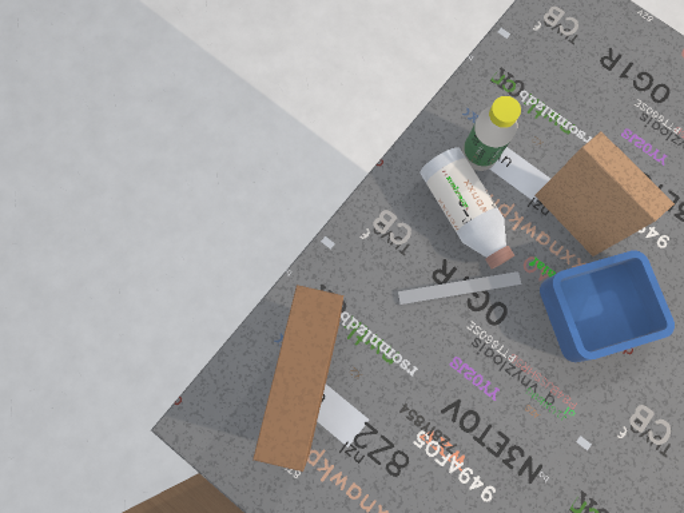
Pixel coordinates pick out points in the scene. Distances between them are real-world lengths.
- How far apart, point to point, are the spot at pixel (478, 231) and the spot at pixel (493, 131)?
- 10.8 centimeters
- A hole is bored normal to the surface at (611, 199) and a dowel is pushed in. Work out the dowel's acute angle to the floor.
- 0 deg
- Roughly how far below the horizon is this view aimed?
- 76 deg
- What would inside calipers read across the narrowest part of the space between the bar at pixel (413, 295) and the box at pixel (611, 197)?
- 8.1 centimeters
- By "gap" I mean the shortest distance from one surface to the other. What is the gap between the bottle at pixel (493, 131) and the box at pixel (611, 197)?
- 6.1 centimeters
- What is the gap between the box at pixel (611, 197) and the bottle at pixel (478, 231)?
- 6.1 centimeters
